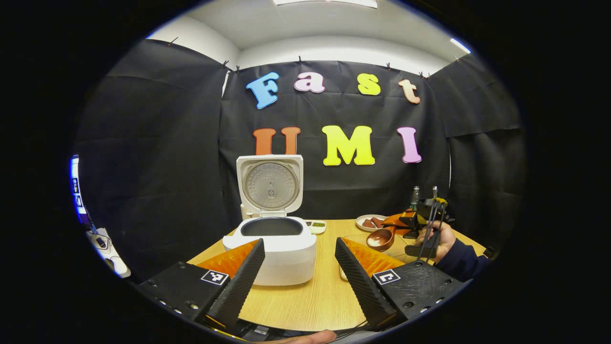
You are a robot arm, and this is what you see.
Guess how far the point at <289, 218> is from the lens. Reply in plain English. The camera is separated from the point at <289, 218> by 19.8 in.
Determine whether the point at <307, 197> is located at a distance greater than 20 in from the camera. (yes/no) Yes.
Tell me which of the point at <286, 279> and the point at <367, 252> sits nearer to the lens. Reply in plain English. Of the point at <286, 279> and the point at <367, 252>, the shallower in depth is the point at <367, 252>.
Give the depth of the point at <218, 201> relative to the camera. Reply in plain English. The point at <218, 201> lies at roughly 34.9 in from the camera.
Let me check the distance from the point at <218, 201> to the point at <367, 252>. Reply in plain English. distance from the point at <218, 201> to the point at <367, 252> is roughly 39.7 in
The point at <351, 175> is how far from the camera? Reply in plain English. The depth of the point at <351, 175> is 36.0 in.
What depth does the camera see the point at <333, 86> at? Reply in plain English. The range from the camera to the point at <333, 86> is 35.1 in.
